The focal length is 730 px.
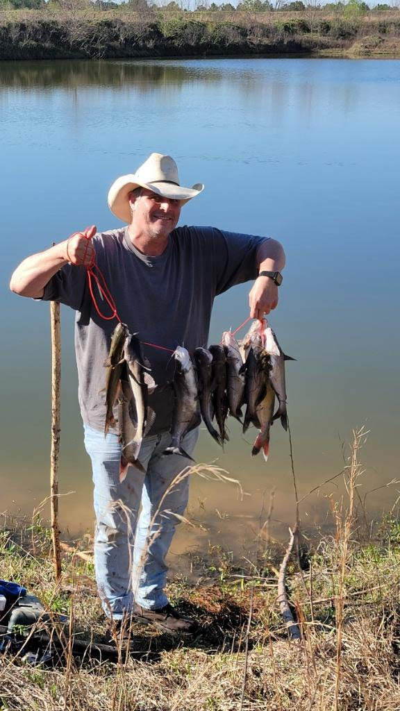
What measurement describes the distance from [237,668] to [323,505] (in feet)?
7.99

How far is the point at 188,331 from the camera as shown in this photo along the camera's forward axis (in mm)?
3693

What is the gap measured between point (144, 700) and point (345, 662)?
0.93m

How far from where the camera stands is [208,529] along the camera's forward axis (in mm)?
5309

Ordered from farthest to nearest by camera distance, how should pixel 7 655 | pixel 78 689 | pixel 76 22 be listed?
pixel 76 22 → pixel 7 655 → pixel 78 689

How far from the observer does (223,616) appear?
4262mm

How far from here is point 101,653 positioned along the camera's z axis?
3672mm

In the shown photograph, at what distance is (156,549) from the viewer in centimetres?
394

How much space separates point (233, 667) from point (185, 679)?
11.3 inches

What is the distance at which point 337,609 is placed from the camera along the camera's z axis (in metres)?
2.75

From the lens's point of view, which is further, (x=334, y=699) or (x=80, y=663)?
(x=80, y=663)

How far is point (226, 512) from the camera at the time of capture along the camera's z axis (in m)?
5.49

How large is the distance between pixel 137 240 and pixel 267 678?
2.14 metres

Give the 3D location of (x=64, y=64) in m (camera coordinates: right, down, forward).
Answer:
(-6.37, -13.74, 34.31)

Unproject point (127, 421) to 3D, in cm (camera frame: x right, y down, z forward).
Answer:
(-34, 31, 344)

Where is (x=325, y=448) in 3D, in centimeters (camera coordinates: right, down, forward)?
(110, 82, 638)

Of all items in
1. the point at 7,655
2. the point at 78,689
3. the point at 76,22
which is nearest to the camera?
the point at 78,689

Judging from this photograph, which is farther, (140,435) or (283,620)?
(283,620)

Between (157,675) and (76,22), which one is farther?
(76,22)

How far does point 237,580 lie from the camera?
15.6 feet

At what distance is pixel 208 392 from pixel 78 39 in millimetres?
36252

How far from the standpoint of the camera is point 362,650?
338 cm

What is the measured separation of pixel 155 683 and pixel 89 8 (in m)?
49.6
